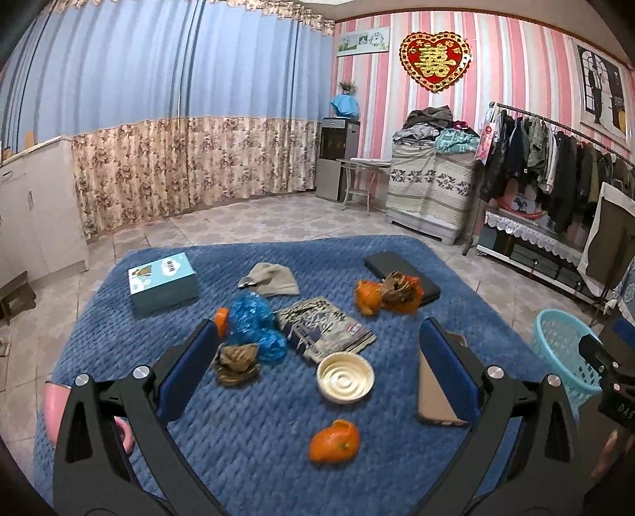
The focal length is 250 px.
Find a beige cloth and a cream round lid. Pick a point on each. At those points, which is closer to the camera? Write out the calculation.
Beige cloth: pixel (272, 280), depth ≈ 39.3 cm
Cream round lid: pixel (345, 377), depth ≈ 24.7 cm
Depths: 24.7 < 39.3
Answer: cream round lid
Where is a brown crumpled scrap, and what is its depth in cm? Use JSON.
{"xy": [236, 359], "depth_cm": 22.9}
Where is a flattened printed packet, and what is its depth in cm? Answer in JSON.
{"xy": [326, 330], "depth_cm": 30.8}
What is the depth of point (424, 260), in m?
0.508
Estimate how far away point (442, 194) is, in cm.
188.3
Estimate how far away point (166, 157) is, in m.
1.797
